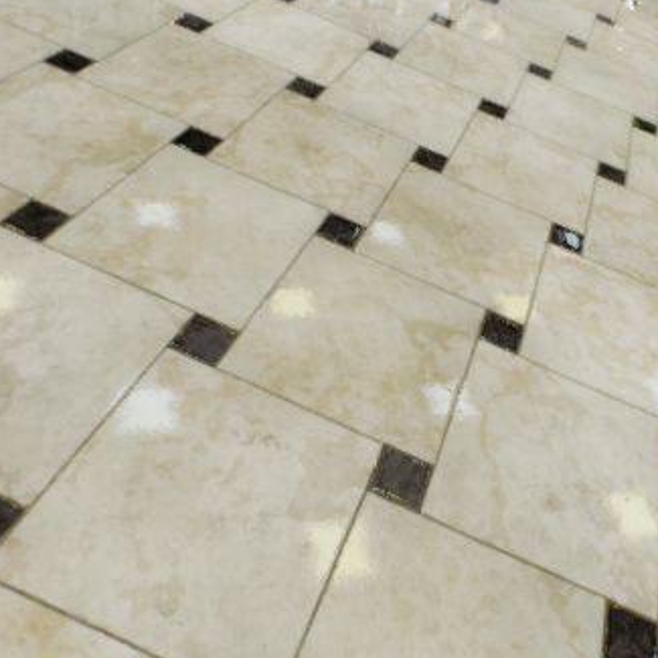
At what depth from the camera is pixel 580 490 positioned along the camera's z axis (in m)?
1.17

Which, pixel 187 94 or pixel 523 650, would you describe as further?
pixel 187 94

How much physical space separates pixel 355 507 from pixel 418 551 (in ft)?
0.40

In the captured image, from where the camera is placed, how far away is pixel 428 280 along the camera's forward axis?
4.80 ft

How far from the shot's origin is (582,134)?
2050 millimetres

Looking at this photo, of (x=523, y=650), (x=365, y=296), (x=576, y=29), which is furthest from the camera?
(x=576, y=29)

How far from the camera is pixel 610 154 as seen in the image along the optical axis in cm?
200

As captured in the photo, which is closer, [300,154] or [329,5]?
[300,154]

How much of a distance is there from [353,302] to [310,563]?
1.80ft

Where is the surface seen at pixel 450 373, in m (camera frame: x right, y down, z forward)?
(0.25, 0.09, 1.30)

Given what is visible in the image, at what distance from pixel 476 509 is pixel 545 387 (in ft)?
1.10

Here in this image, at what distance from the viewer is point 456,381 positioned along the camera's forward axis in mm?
1290

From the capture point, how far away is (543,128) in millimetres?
2025

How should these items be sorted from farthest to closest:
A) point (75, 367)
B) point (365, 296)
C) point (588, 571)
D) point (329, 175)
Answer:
point (329, 175), point (365, 296), point (75, 367), point (588, 571)

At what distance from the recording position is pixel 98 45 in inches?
72.3

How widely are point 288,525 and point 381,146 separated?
1.11m

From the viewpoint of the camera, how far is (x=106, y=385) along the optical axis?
1164mm

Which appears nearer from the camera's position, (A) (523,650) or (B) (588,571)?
(A) (523,650)

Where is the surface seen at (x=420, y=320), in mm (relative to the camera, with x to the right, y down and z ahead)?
(200, -21, 1379)

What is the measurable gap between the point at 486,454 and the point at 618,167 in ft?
4.11

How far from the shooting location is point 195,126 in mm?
1677

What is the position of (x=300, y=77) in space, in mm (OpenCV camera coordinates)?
(-80, -767, 1934)

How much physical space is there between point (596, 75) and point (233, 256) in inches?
71.0
